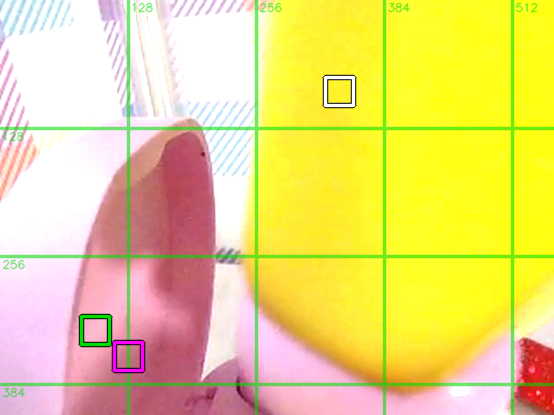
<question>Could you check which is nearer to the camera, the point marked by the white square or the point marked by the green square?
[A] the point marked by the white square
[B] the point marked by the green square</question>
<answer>[A]</answer>
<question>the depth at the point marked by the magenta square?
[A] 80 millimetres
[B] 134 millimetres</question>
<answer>[A]</answer>
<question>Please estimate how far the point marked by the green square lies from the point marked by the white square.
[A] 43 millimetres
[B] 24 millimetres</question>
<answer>[A]</answer>
